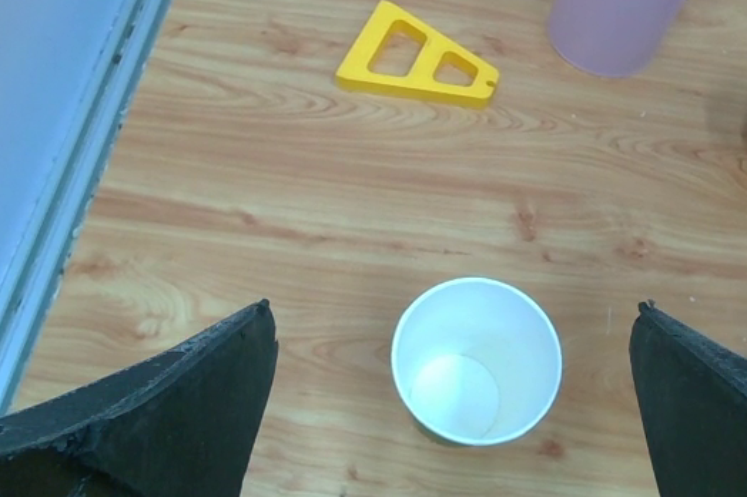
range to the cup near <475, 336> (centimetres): 39.7
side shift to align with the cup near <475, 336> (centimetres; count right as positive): 1.2
